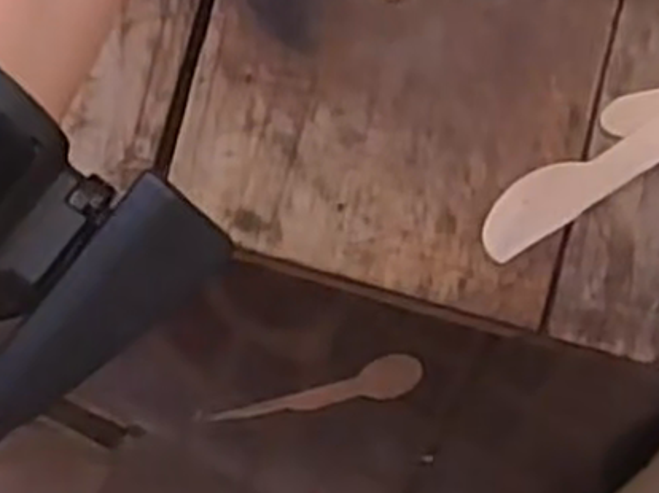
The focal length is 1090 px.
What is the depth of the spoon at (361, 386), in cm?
76.3
